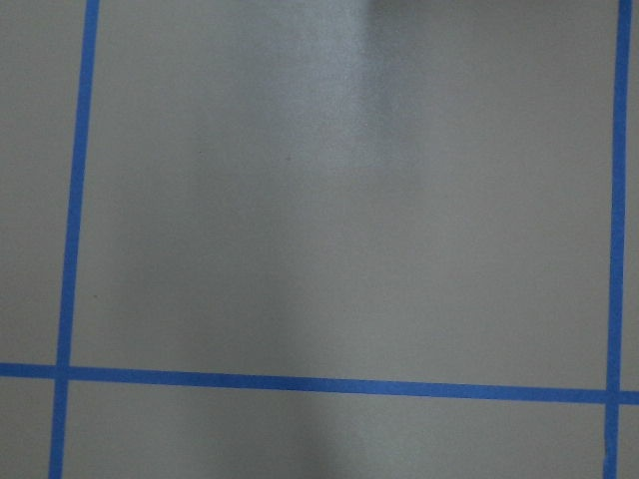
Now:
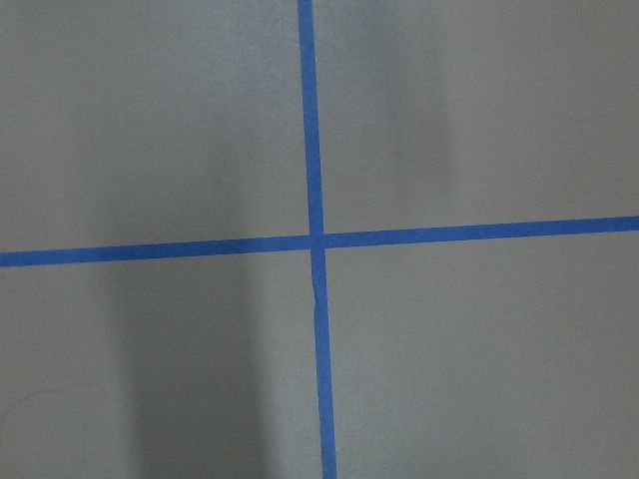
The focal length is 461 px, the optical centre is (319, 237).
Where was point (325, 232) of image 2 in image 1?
[621, 389]
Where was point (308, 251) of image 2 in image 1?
[602, 405]
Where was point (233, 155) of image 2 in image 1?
[542, 308]
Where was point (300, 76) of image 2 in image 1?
[610, 242]
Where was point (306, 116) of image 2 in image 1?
[612, 279]
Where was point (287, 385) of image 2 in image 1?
out of view
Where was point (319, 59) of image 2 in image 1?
[628, 229]
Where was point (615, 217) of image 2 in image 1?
out of view
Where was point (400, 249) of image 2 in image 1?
out of view
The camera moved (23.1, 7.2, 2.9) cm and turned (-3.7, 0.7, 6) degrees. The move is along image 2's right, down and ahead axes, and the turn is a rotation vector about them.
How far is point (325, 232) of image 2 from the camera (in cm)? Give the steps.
Match in image 1: (621, 389)
Lens distortion: small
With the camera's turn undone = (621, 389) rotated by (3.7, -0.7, -6) degrees = (620, 325)
Disparity in x = 620 - 325 = 295 px
Pixels from centre = 620 - 319 = 301 px
Depth = (focal length · move right - pixels from centre · move ahead) / disparity = (461 · 23.1 - 301 · 2.9) / 295 = (10649.1 - 872.9) / 295 = 9776.2 / 295 = 33.1 cm
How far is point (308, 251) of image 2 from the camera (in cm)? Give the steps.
Match in image 1: (602, 405)
Lens distortion: small
With the camera's turn undone = (602, 405) rotated by (3.7, -0.7, -6) degrees = (603, 342)
Disparity in x = 603 - 308 = 295 px
Pixels from centre = 603 - 319 = 284 px
Depth = (focal length · move right - pixels from centre · move ahead) / disparity = (461 · 23.1 - 284 · 2.9) / 295 = (10649.1 - 823.6) / 295 = 9825.5 / 295 = 33.3 cm
